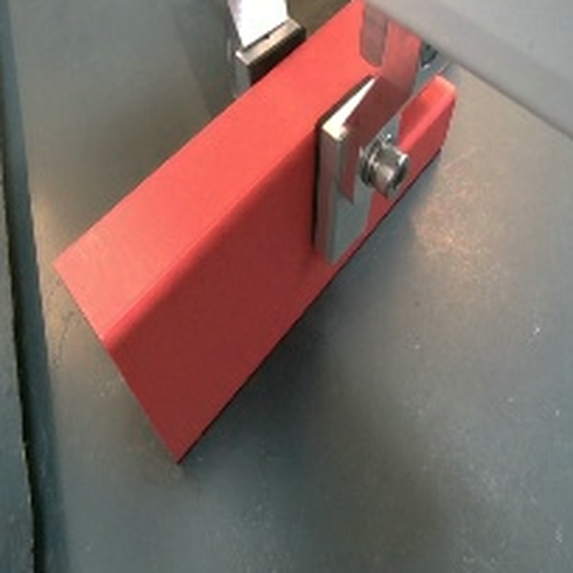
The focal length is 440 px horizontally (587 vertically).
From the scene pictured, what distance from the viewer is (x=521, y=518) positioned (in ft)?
0.434

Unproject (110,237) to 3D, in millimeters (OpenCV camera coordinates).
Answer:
(-45, -10, 112)

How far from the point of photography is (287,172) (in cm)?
12.3

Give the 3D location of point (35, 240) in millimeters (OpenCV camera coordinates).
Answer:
(-106, -15, 182)

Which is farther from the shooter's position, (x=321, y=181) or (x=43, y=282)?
(x=43, y=282)

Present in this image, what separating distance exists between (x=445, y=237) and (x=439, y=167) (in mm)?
29

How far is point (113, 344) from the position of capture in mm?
101

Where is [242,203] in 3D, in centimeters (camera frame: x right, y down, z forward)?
(-1.1, -1.6, 11.5)

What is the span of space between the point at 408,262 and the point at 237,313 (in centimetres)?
7.4

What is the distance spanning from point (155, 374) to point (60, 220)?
0.100 meters

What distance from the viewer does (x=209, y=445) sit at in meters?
0.145

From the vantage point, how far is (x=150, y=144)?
204 millimetres

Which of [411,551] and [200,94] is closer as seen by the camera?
[411,551]

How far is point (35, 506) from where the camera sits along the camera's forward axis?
0.138 meters

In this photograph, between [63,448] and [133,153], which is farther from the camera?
[133,153]

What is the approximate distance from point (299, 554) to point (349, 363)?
0.050 m

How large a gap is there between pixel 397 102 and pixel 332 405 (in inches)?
2.98

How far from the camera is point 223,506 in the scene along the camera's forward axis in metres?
0.136

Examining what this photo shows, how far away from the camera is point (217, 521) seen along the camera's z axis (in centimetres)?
13.5

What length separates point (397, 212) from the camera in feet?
0.599

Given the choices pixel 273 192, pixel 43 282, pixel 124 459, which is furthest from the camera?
pixel 43 282

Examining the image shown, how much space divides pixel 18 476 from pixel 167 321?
64 mm

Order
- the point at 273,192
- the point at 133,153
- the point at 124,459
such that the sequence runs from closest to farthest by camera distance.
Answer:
1. the point at 273,192
2. the point at 124,459
3. the point at 133,153
